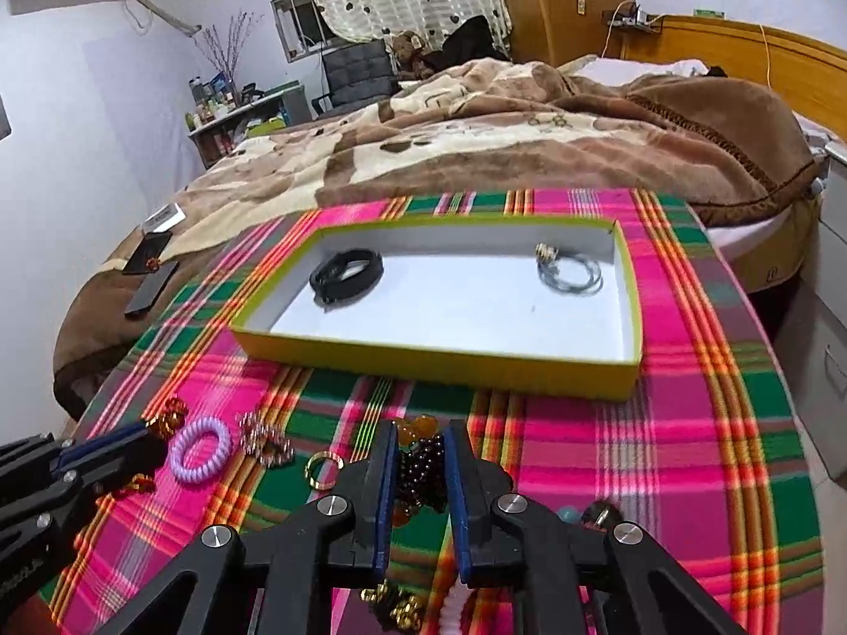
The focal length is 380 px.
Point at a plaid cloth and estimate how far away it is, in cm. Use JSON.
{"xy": [701, 458], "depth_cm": 14.8}
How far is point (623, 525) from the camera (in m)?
0.068
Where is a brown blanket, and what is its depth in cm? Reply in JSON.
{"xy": [598, 134], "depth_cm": 69.7}
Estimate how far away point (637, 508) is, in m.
0.144
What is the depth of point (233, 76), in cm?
201.0
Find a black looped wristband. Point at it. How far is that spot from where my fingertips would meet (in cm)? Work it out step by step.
Where the fingertips would meet: at (419, 441), depth ≈ 12.9 cm
Black looped wristband: at (328, 281), depth ≈ 30.9 cm
Ahead = object depth - fingertip depth = 30.9 - 12.9 = 18.0 cm
Right of the fingertips ≈ -7.5 cm
Down from the fingertips ≈ -8.3 cm
Straight-line distance = sqrt(ahead^2 + right^2 + down^2) = sqrt(18.0^2 + (-7.5)^2 + (-8.3)^2) = 21.2 cm
